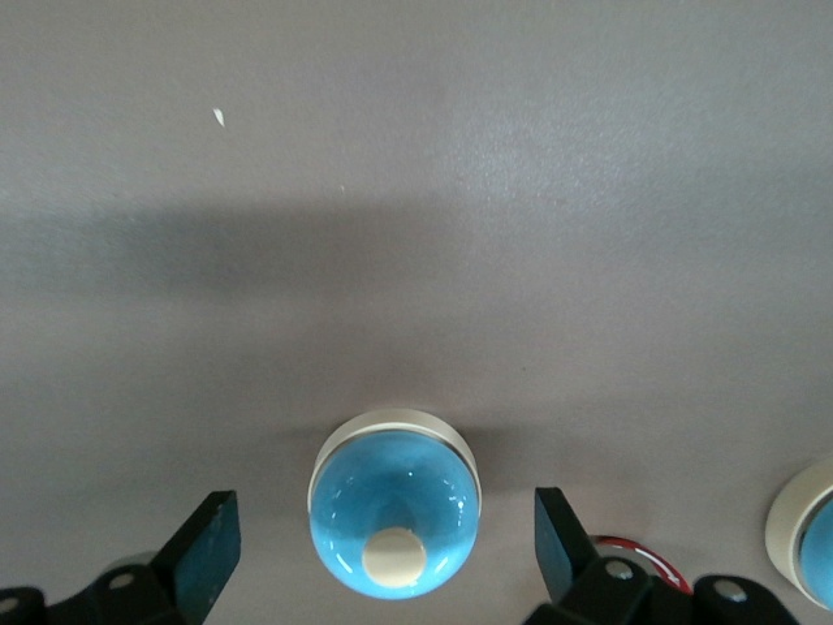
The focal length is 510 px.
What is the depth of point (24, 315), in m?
0.176
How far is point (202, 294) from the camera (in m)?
0.176
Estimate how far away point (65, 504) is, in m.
0.191
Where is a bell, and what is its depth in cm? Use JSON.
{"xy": [393, 505], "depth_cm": 15.8}
